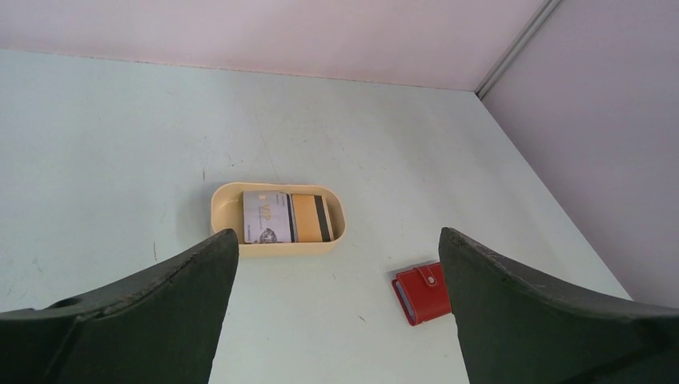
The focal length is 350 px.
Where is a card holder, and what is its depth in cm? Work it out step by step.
Position in the image: (418, 284)
Edge pixels: (414, 268), (432, 319)
Span in pixels = √((432 − 414)² + (319 − 268)²) = 54 px
Real span ≈ 7.5 cm
Depth = focal length × real span / span in pixels = 350 × 7.5 / 54 = 48.6 cm
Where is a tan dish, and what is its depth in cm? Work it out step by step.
Position in the image: (227, 198)
Edge pixels: (210, 220), (344, 220)
Span in pixels = 344 − 210 = 134 px
Real span ≈ 19.0 cm
Depth = focal length × real span / span in pixels = 350 × 19.0 / 134 = 49.6 cm
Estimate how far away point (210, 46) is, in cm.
65.3
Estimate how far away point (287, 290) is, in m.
0.46
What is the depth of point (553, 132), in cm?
87.4
